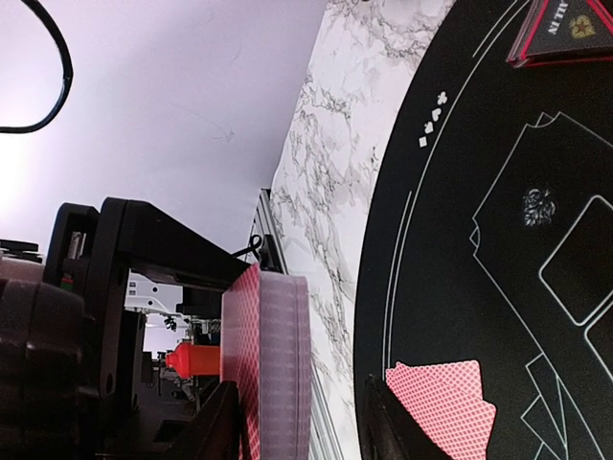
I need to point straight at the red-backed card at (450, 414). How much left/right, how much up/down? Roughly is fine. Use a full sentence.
In the wrist camera view, aligning the jaws with the red-backed card at (450, 414) takes a move of 3 inches right and 3 inches down.
